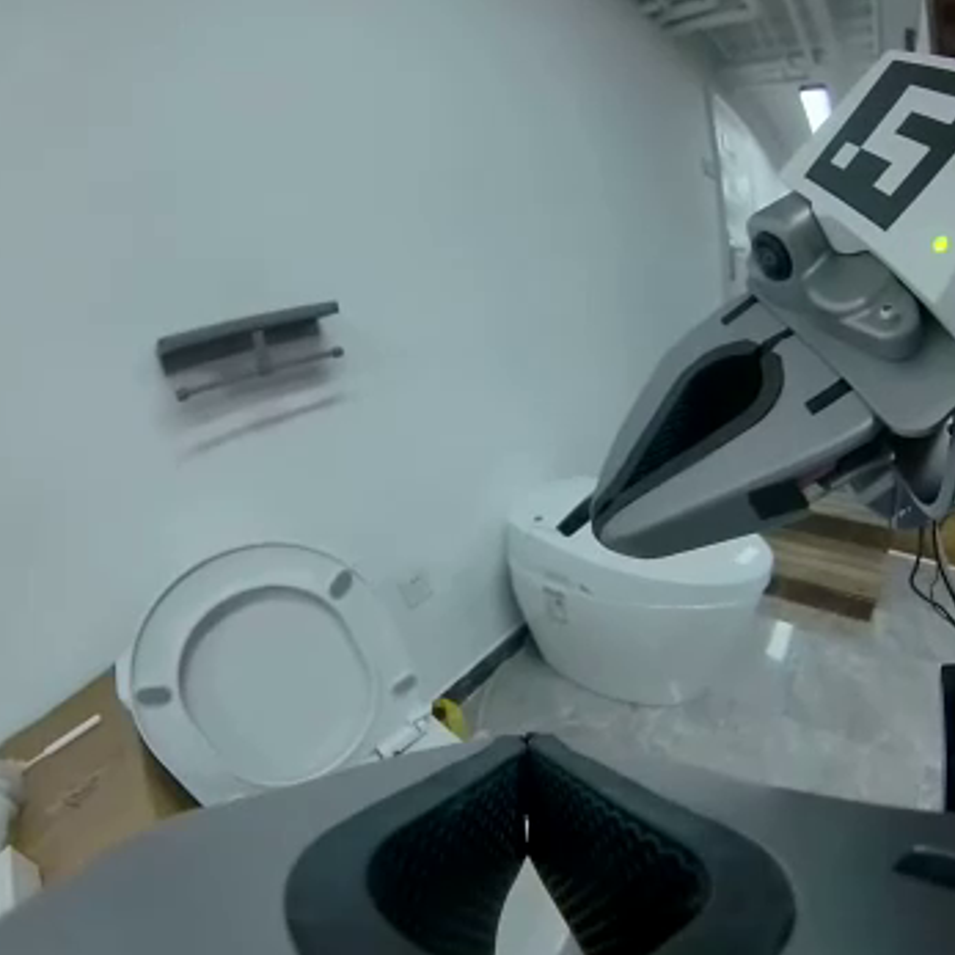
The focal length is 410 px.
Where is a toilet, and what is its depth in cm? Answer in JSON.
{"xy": [642, 634], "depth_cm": 94.0}
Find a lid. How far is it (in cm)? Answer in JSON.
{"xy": [268, 667], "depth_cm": 50.4}
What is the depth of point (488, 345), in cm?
101.2
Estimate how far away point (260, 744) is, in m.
0.502
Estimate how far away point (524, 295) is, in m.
1.064
